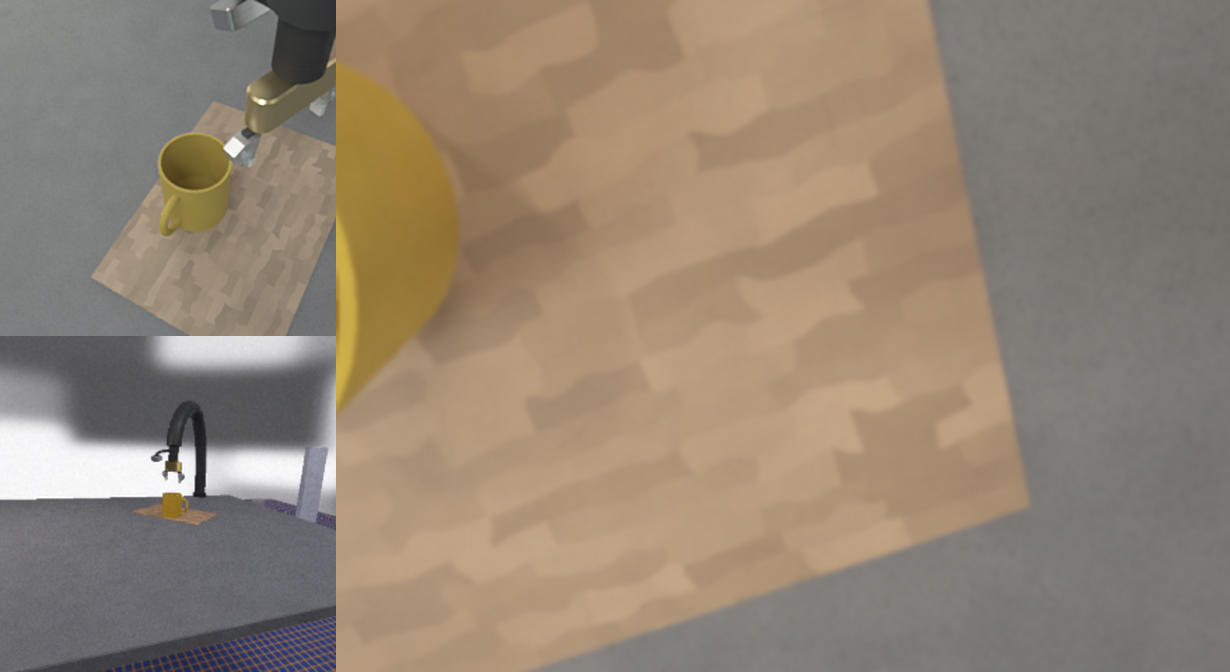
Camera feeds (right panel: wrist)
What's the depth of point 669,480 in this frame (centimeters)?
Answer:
24.5 cm.
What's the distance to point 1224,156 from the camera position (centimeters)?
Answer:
25.9 cm.
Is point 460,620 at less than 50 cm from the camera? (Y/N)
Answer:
Y.
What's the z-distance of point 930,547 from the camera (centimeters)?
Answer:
27.4 cm.
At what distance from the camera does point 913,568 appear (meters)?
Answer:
0.275 m.
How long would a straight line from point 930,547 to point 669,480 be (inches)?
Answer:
3.7 in.
